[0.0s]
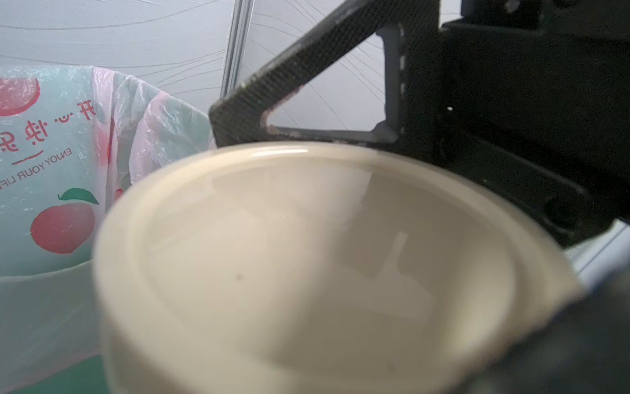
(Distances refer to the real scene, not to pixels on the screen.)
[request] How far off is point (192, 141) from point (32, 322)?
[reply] 0.191m
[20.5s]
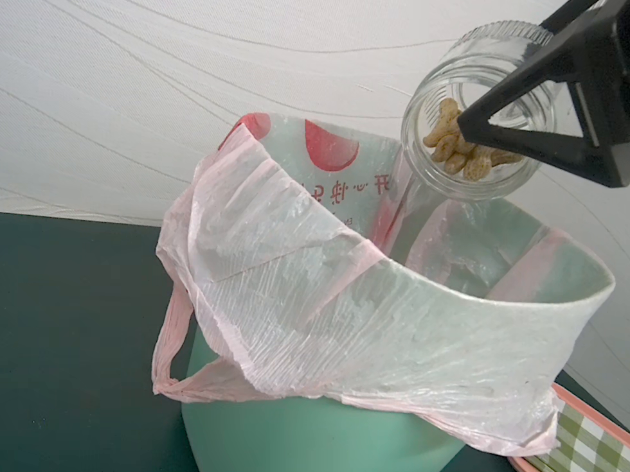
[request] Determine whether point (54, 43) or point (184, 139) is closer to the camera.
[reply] point (54, 43)
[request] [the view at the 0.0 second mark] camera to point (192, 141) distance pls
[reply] 0.298m
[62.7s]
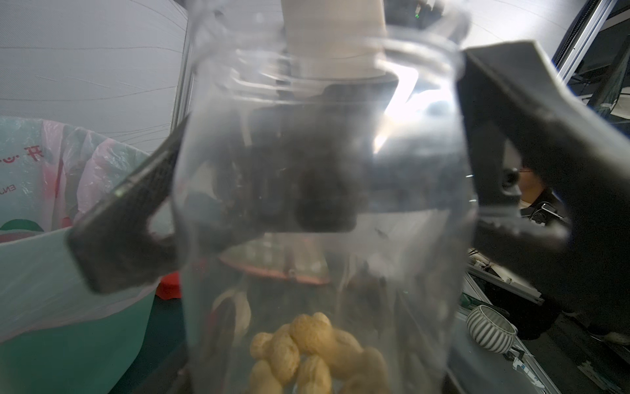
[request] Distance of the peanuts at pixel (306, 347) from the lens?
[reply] 0.048m
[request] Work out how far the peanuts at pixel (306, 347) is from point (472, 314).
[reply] 0.784m
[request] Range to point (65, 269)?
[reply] 0.144m
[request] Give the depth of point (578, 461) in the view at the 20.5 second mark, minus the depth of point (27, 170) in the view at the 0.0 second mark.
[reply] 0.273m
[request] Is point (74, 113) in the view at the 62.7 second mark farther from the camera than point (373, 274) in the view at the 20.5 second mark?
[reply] yes
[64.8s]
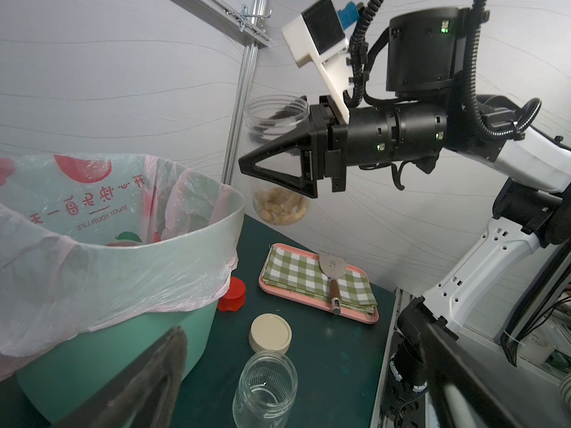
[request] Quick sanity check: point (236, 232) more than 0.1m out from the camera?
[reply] yes
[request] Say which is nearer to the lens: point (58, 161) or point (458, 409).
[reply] point (458, 409)
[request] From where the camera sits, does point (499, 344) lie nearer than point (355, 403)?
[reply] no
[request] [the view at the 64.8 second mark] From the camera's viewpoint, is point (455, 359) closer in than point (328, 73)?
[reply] yes
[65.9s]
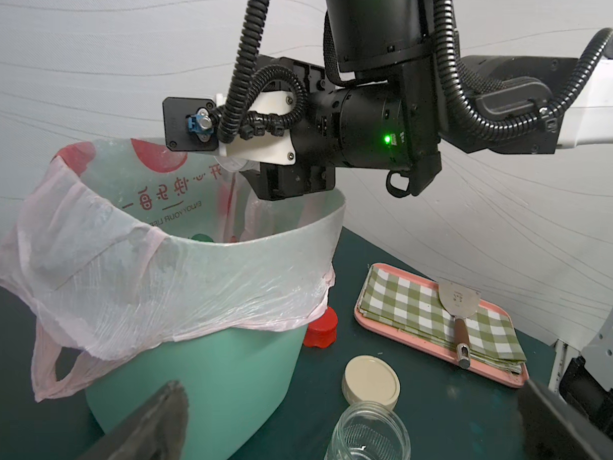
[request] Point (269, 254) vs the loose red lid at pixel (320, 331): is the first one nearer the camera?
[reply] yes
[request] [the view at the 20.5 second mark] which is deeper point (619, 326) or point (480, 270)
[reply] point (619, 326)
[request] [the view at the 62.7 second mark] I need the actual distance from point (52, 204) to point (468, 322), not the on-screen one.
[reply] 0.897m
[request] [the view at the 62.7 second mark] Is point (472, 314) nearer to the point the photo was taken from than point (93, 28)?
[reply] no
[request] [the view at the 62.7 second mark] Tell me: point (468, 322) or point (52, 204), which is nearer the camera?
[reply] point (52, 204)
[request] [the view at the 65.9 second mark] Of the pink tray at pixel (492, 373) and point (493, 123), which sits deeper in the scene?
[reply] the pink tray at pixel (492, 373)
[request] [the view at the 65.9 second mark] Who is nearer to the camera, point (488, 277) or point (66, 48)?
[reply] point (66, 48)
